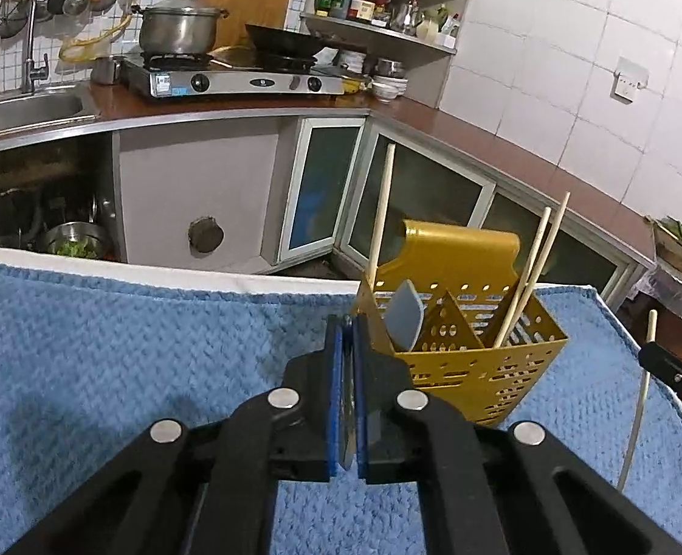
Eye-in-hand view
the blue towel seen at (43, 364) further than 0.54 m from cam
True or false?
Answer: false
What's the depth to pixel (175, 19) in meters? Reply in plain English.
Answer: About 0.791 m from the camera.
I'd like to know the distance between pixel (621, 321) and the pot seen at (177, 29). Use meters. Reply in plain English.
Answer: I'd say 1.892 m.
Work out how far the yellow perforated utensil holder seen at (459, 352) is from the camera's viewpoint. Use meters. Reply in plain English.
Answer: I'd say 0.216 m.
The grey-blue spoon seen at (406, 316) closer than 0.1 m to the lens? True or false?
Answer: false
Find the distance between the pot seen at (177, 29) and the camera. Use meters. Reply in plain English.
Answer: 0.813 m from the camera.
Roughly how far is the yellow perforated utensil holder seen at (459, 352) from the grey-blue spoon seen at (406, 316) in the actual scene in meters? Reply in plain English.
Answer: Close to 0.045 m.
